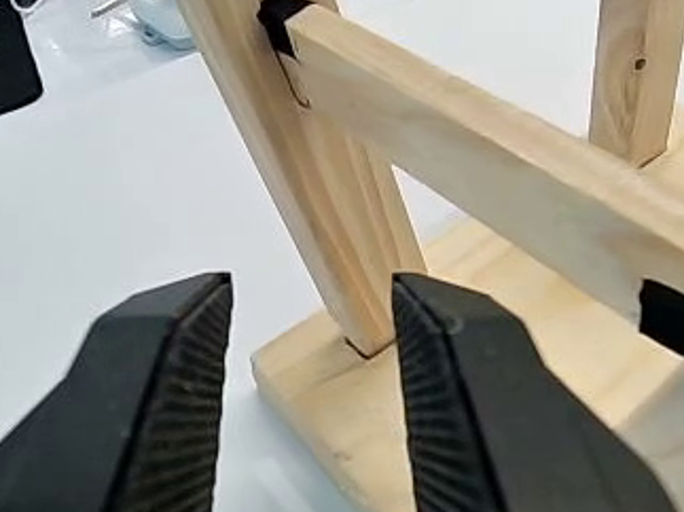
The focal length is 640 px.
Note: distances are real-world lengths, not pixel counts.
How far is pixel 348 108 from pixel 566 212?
0.183 ft

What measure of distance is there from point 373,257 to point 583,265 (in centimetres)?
9.6

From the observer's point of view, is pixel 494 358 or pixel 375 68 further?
pixel 375 68

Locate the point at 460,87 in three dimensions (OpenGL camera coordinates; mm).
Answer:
(22, 32, -121)

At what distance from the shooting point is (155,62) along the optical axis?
1.533ft

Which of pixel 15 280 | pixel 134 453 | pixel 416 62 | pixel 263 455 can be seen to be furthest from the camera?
pixel 15 280

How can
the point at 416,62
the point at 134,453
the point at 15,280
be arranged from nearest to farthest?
the point at 134,453 → the point at 416,62 → the point at 15,280

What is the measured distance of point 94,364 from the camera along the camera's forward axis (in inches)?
2.74

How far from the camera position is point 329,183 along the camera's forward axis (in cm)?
18.1

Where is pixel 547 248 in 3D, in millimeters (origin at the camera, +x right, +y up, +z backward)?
(37, 1, -118)

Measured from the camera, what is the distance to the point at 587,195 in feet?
0.34

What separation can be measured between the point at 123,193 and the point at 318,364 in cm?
18.5

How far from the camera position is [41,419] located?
6.3 cm

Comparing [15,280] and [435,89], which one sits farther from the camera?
[15,280]

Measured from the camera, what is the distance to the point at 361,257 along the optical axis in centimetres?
20.0

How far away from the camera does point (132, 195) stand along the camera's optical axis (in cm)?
35.0

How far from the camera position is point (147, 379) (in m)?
0.07

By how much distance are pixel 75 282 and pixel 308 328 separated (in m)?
0.14

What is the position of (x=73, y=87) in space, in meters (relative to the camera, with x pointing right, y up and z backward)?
(-0.195, 0.122, -0.452)

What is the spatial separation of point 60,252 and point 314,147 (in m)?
0.21

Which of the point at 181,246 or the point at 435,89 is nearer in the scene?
the point at 435,89

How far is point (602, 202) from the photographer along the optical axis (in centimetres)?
10.3

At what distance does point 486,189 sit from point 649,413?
0.159ft
